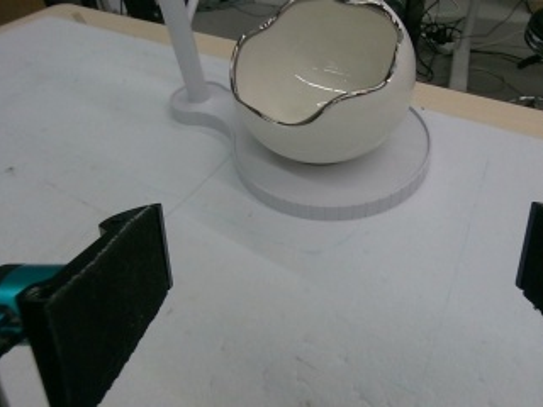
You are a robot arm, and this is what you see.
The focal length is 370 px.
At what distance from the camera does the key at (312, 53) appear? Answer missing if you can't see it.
missing
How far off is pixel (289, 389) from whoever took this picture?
192 mm
